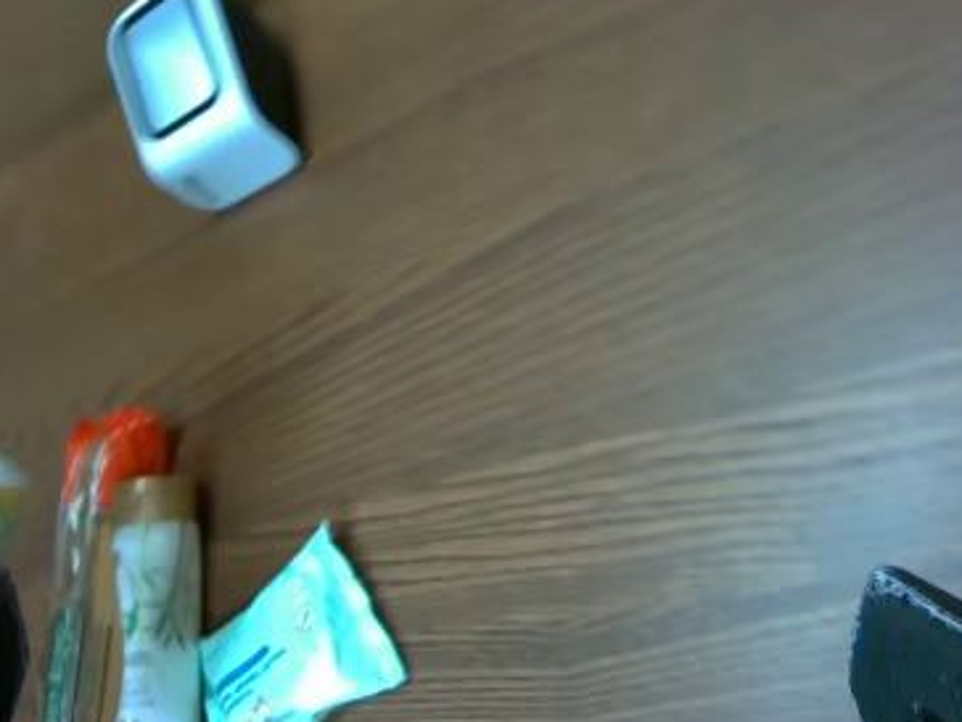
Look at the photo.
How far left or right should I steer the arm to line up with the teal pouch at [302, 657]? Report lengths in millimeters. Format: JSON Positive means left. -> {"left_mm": 65}
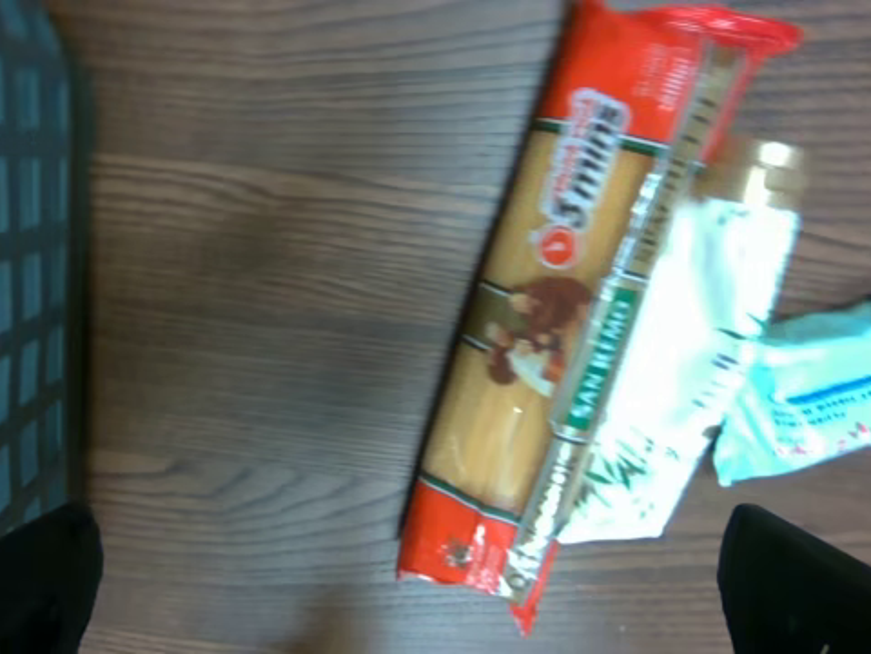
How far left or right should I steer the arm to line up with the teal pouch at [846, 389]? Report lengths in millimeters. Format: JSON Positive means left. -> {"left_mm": -218}
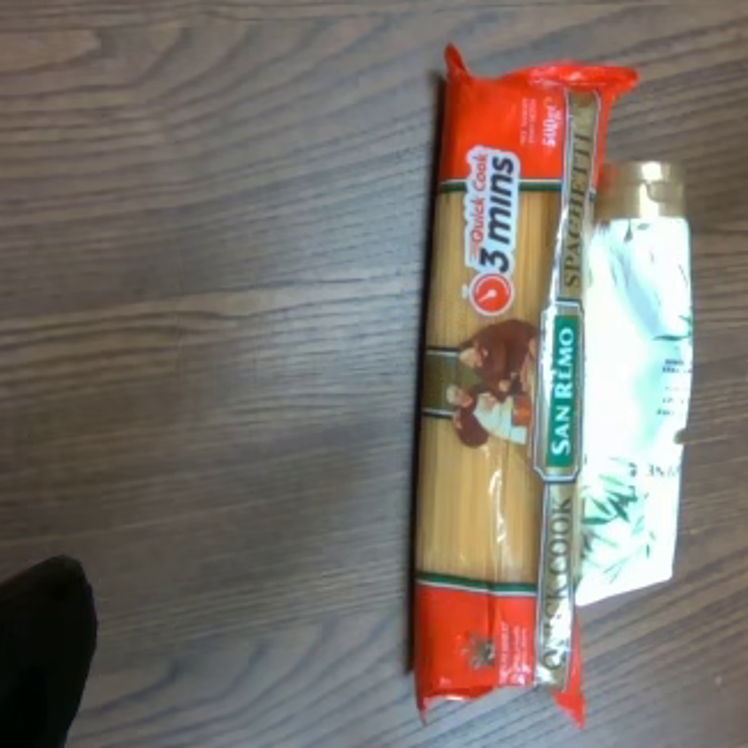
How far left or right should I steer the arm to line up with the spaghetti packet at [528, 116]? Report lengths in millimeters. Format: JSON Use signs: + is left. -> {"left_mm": -25}
